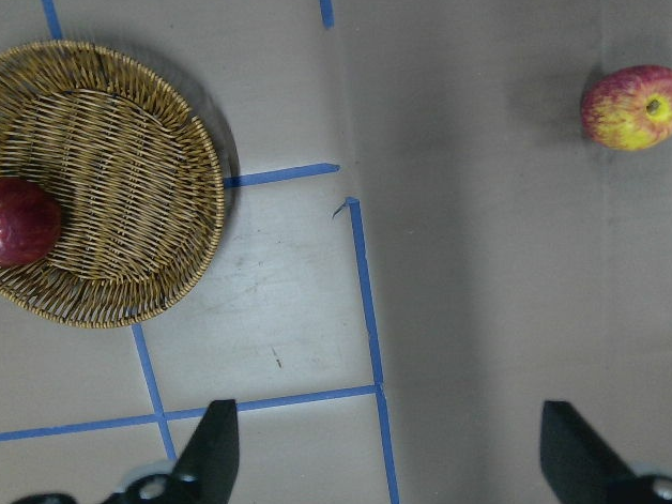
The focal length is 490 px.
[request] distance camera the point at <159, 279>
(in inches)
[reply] Somewhere near 18.8 in.
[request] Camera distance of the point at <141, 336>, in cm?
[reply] It's 50.7 cm away.
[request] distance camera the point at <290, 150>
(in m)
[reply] It's 0.462 m away.
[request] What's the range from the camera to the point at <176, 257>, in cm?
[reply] I'd estimate 47.8 cm.
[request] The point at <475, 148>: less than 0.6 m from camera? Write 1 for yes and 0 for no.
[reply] 1
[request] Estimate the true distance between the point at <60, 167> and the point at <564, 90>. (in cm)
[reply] Somewhere around 46.8 cm.
